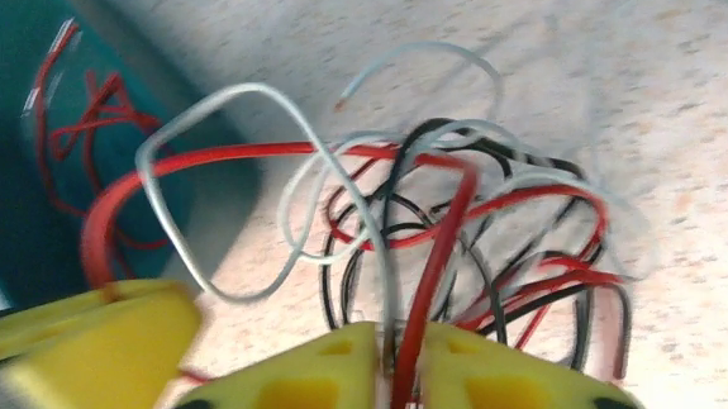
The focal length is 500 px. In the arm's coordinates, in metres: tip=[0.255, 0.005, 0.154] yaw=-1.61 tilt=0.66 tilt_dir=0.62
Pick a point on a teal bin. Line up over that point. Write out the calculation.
Teal bin: at (10, 184)
Going straight down, the gripper lands at: (533, 254)
Gap right in the image ~ -0.355 m
Gap up in the image ~ 0.034 m
Image right, in the arm's axes = (cos(yaw), sin(yaw)) = (cos(-1.61), sin(-1.61)) = (-0.039, -0.999)
Image up, in the arm's axes = (-sin(yaw), cos(yaw)) = (0.999, -0.039)
Move = gap right * image right + gap up * image up = -0.355 * (-0.039, -0.999) + 0.034 * (0.999, -0.039) = (0.048, 0.353) m
Goal = tip + move = (0.255, 0.005) + (0.048, 0.353) = (0.303, 0.358) m
Length of the move = sqrt(0.048**2 + 0.353**2) = 0.356 m
Lined up to begin with (within 0.02 m)? 0.356 >= 0.02, so no
